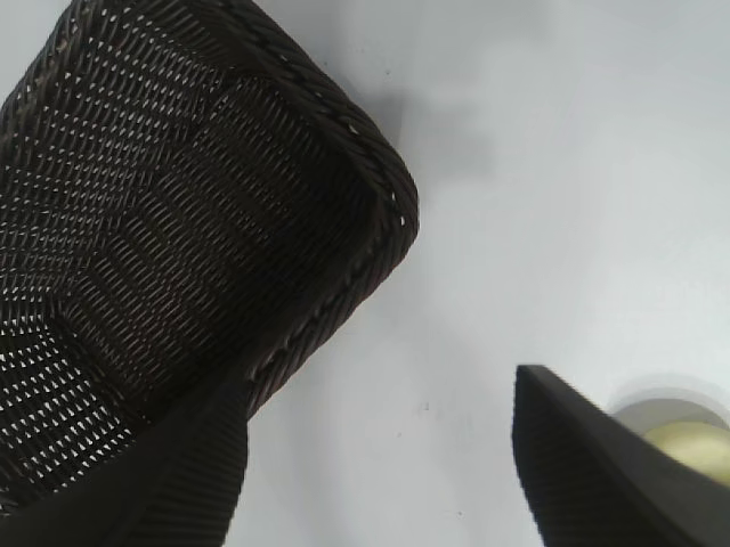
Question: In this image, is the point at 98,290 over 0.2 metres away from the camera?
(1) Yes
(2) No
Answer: 1

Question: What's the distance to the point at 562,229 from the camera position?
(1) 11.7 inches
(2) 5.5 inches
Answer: 1

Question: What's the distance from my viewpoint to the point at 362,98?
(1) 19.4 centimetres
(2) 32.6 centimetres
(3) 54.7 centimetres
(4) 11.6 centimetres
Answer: 2

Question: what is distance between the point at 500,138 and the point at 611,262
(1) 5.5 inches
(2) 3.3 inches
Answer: 2

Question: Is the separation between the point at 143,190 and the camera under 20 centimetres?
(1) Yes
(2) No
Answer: 2

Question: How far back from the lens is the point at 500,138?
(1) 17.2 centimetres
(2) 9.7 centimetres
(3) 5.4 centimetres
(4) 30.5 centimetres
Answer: 4

